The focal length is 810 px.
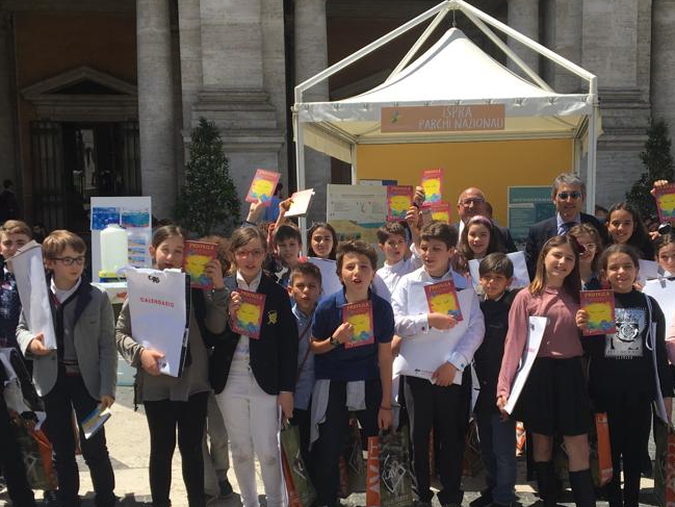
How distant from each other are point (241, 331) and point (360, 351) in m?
0.72

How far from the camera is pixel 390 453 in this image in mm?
4784

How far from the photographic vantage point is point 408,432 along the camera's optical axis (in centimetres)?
489

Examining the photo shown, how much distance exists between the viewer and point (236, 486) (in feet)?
19.6

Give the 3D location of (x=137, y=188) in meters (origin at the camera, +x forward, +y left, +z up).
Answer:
(22.56, 5.44, 1.74)

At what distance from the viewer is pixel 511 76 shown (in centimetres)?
898

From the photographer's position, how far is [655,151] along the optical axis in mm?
16152

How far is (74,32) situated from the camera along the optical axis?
868 inches

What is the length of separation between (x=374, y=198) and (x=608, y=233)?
3080 millimetres

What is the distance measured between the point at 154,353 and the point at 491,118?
473 centimetres

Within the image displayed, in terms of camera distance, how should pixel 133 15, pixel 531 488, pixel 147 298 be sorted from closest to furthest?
pixel 147 298 → pixel 531 488 → pixel 133 15

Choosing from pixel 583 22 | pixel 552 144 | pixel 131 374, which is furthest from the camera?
pixel 583 22

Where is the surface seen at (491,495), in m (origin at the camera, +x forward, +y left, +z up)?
(5.08, -0.99, -1.55)

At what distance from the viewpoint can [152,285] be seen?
14.7 ft

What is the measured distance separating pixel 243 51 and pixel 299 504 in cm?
1266

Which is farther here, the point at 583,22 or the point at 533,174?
the point at 583,22

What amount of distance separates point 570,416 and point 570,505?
39.4 inches

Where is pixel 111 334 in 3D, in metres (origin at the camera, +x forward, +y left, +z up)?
(4.76, 1.31, -0.48)

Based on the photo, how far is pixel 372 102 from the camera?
8140mm

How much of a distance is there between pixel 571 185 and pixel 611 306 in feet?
6.65

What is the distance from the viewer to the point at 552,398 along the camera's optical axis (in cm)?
458

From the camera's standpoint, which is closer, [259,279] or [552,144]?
[259,279]

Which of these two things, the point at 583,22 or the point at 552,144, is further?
the point at 583,22
